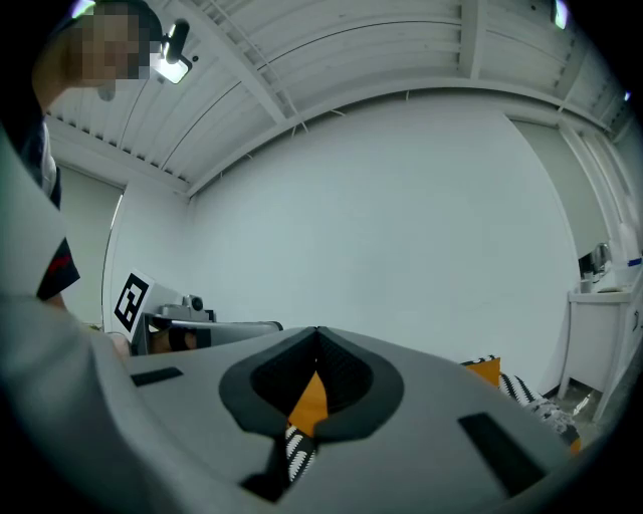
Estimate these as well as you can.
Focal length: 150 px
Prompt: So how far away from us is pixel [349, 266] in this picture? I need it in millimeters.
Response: about 895 millimeters

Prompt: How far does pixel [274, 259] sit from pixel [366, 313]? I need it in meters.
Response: about 0.75 meters

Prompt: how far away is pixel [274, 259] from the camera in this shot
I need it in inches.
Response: about 44 inches

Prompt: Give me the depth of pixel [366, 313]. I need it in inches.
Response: about 32 inches

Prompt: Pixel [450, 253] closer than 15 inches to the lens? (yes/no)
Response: no

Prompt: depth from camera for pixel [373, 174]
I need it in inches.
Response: about 37 inches

